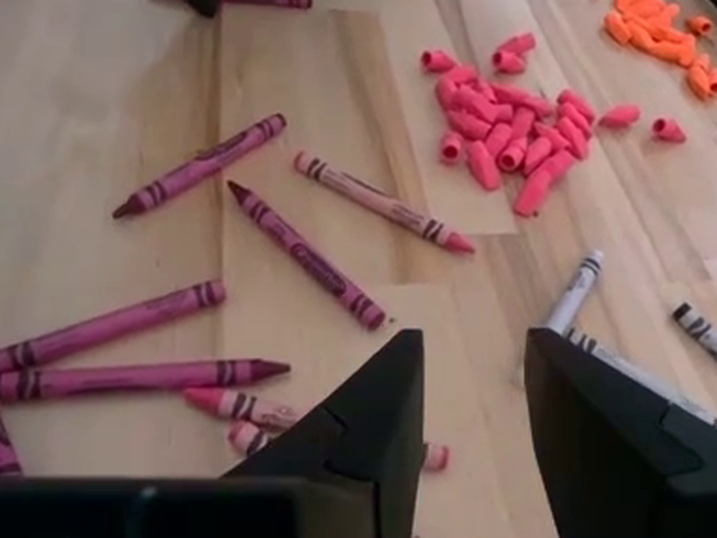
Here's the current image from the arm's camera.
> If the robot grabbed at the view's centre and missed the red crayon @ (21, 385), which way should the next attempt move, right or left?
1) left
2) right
1
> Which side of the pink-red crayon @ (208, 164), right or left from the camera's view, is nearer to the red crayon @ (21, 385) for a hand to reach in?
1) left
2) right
1
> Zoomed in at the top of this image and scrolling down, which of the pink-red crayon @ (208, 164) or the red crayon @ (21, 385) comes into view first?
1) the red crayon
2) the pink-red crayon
2
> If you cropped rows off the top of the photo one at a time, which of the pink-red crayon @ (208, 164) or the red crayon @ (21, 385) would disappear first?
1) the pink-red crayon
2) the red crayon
1
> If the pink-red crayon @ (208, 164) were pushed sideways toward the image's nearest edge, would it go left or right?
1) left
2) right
1
